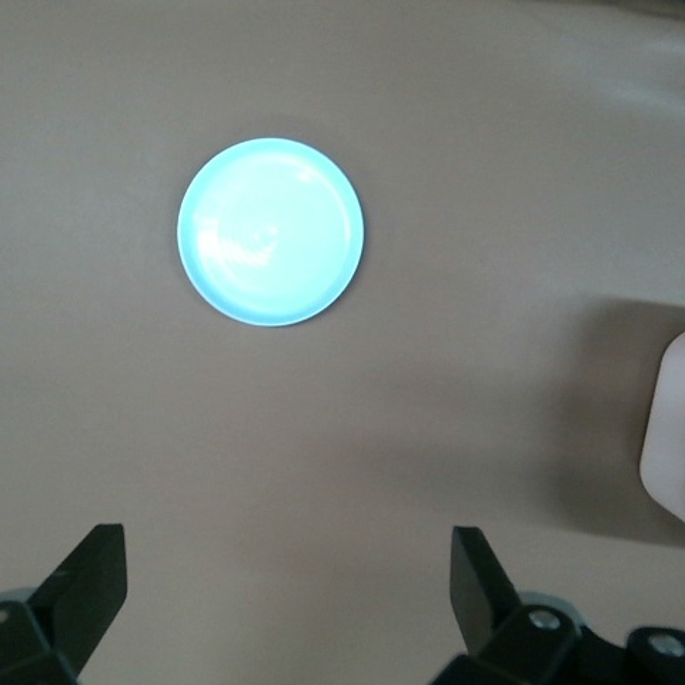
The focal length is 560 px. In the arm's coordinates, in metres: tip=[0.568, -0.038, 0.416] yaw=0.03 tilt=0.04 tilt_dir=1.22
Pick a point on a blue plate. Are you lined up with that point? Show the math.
Blue plate: pixel (269, 214)
Spot straight below the gripper: (308, 386)
Gap right in the image ~ -0.037 m
Gap up in the image ~ 0.178 m
Image right, in the arm's axes = (cos(yaw), sin(yaw)) = (cos(0.03), sin(0.03)) = (1.000, 0.030)
Image up, in the arm's axes = (-sin(yaw), cos(yaw)) = (-0.030, 1.000)
Move = gap right * image right + gap up * image up = -0.037 * (1.000, 0.030) + 0.178 * (-0.030, 1.000) = (-0.042, 0.177) m
Goal = tip + move = (0.568, -0.038) + (-0.042, 0.177) = (0.526, 0.139) m
Distance to move = sqrt((-0.042)**2 + 0.177**2) = 0.182 m
Lined up (within 0.02 m)? 0.182 >= 0.02, so no
